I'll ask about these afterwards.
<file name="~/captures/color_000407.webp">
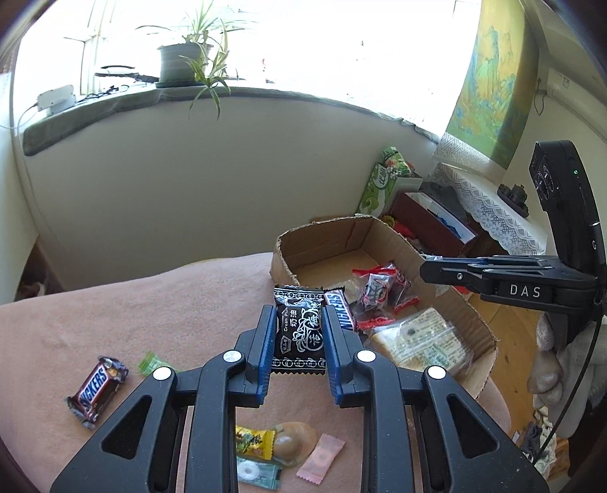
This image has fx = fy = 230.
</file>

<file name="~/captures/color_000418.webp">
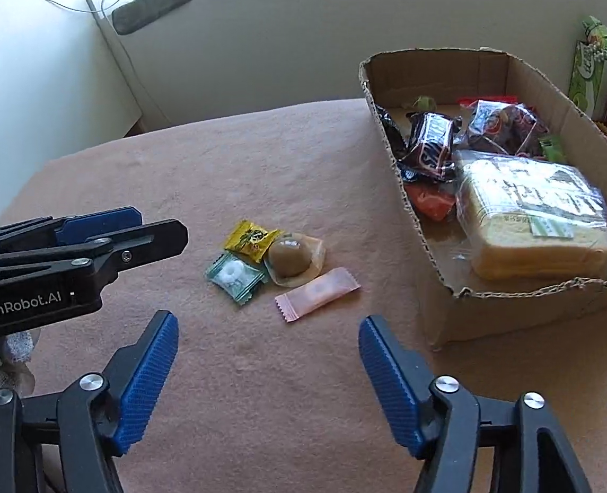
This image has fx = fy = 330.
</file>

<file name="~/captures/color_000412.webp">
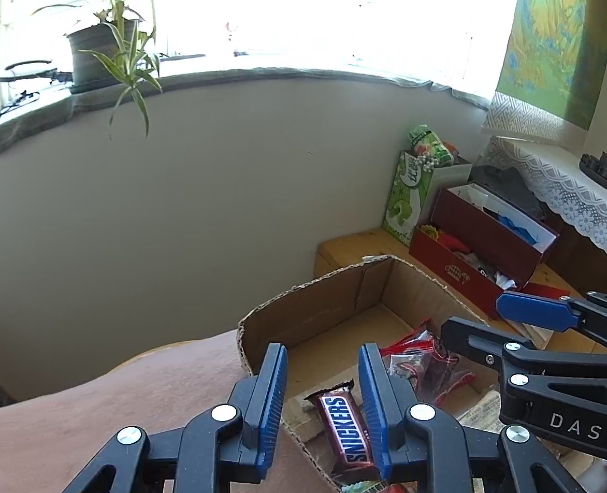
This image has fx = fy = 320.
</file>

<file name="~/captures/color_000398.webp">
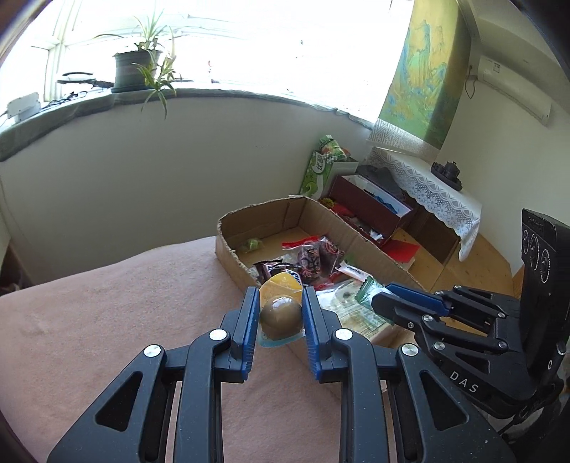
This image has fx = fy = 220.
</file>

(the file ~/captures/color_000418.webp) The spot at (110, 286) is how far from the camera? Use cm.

23.6 centimeters

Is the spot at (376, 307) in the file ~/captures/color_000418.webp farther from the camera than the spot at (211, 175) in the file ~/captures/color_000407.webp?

nope

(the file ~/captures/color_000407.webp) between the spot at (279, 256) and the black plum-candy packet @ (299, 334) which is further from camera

the spot at (279, 256)

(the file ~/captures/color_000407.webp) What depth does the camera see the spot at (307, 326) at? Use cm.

10.8 centimeters

